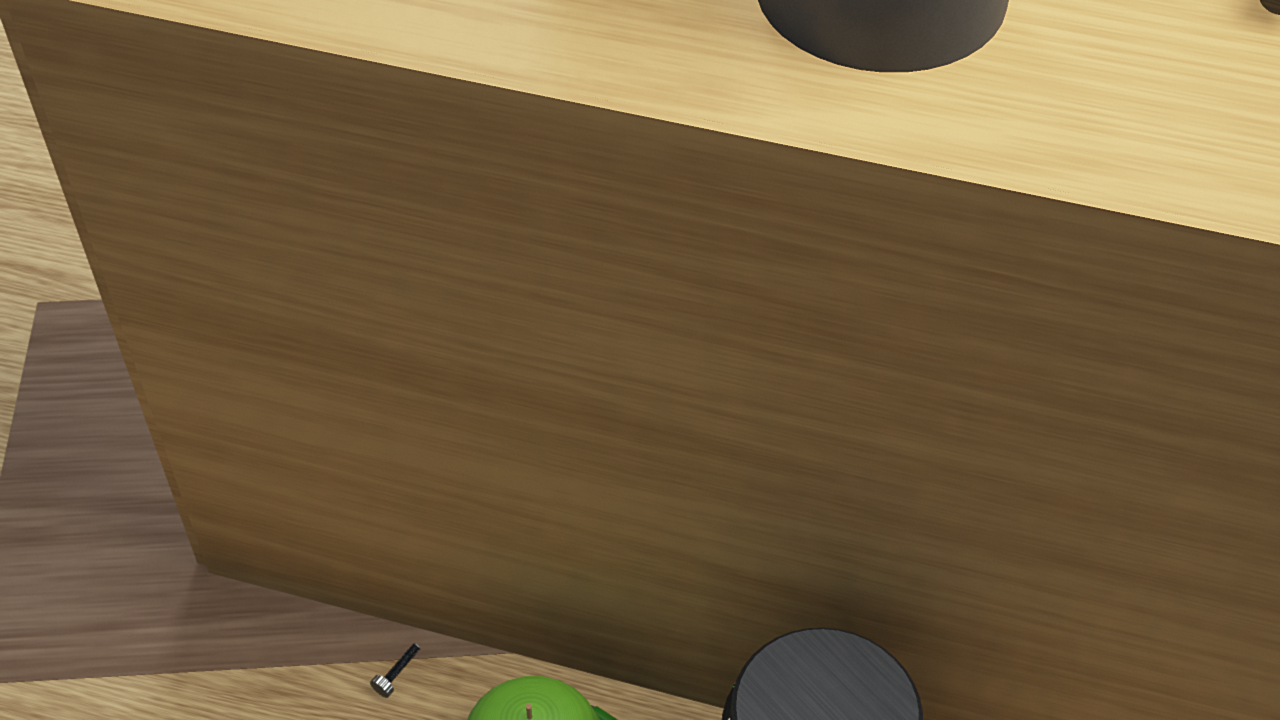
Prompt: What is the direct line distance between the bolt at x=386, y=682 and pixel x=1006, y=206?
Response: Around 433 millimeters

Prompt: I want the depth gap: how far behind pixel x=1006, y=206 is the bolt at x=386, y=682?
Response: Around 295 millimeters

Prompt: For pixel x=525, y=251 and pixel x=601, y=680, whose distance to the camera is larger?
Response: Pixel x=601, y=680

